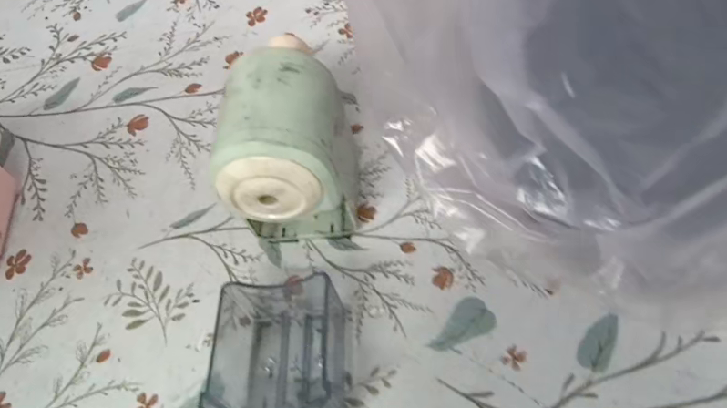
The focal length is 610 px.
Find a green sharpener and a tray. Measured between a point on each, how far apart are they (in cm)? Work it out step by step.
Green sharpener: at (281, 131), depth ≈ 26.0 cm
Tray: at (278, 357), depth ≈ 30.2 cm
Offset in the image plane ≈ 10.1 cm
Depth offset = 30.2 − 26.0 = 4.2 cm
Total distance = √(offset in the image plane² + depth offset²) = √(10.1² + 4.2²) = 10.9 cm
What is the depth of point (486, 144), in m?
0.239
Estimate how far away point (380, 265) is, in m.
0.319
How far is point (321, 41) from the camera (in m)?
0.417
